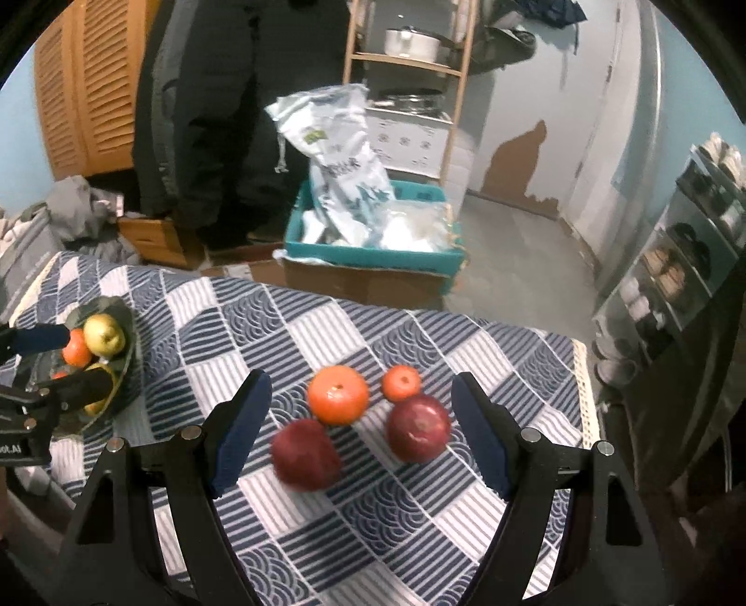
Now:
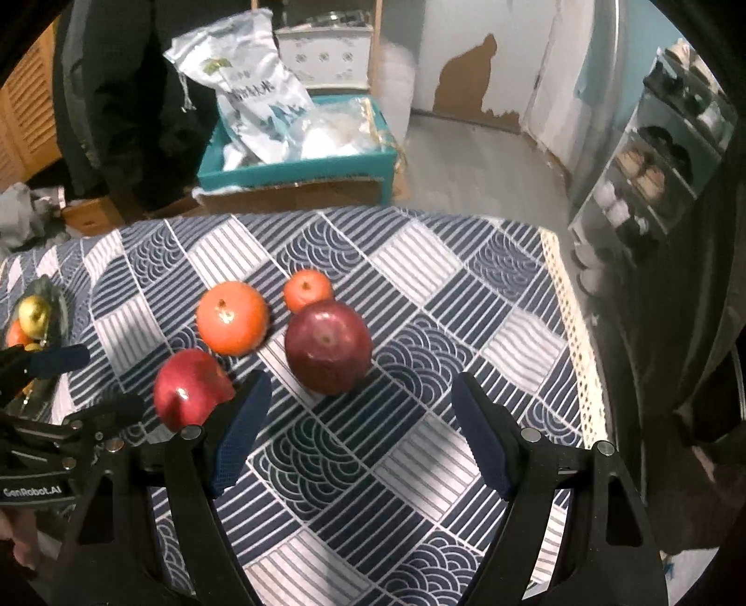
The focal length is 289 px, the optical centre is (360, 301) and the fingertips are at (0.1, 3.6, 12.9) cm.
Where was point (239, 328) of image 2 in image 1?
[348, 407]
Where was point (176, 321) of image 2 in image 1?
[274, 384]
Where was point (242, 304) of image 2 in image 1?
[354, 388]
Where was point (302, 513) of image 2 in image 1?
[377, 549]
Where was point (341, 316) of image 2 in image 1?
[435, 409]
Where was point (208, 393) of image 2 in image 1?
[323, 461]
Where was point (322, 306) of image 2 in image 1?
[421, 400]
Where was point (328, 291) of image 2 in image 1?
[418, 384]
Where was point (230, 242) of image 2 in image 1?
[330, 324]
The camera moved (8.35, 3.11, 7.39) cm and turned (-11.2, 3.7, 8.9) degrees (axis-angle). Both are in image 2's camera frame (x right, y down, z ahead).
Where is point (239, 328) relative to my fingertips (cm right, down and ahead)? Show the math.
In image 1: (348, 407)
Lens distortion: too large to triangulate
Depth ≈ 22.0 cm
Right of the camera ≈ -9.9 cm
Down from the camera ≈ 2.2 cm
Offset = (right, down, depth) - fingertips = (-9.9, 2.2, 22.0) - (0.1, 3.6, 12.9) = (-10.0, -1.4, 9.1) cm
Between the fingers? no
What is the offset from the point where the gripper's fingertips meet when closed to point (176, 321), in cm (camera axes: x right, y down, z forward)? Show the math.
In image 1: (274, 384)
Lens distortion: too large to triangulate
Depth ≈ 26.1 cm
Right of the camera ≈ -19.7 cm
Down from the camera ≈ 2.1 cm
Offset = (right, down, depth) - fingertips = (-19.7, 2.1, 26.1) - (0.1, 3.6, 12.9) = (-19.8, -1.5, 13.2) cm
Between the fingers? no
